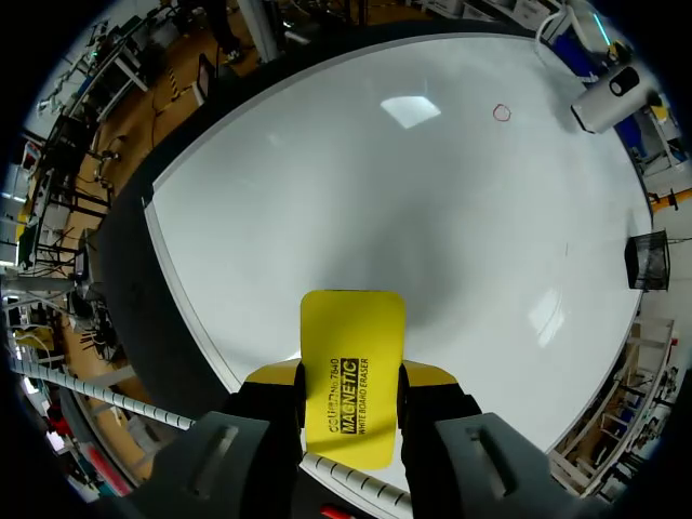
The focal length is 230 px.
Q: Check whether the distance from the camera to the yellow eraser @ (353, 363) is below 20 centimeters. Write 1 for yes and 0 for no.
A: 1
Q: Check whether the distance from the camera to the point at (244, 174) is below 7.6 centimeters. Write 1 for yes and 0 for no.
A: 0
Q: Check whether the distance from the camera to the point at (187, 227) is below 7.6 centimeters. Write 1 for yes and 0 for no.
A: 0
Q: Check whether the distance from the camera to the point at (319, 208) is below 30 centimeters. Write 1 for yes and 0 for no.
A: 1
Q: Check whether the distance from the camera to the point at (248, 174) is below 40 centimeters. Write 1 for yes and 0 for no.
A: 1
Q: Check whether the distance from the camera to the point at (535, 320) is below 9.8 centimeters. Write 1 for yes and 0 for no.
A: 0
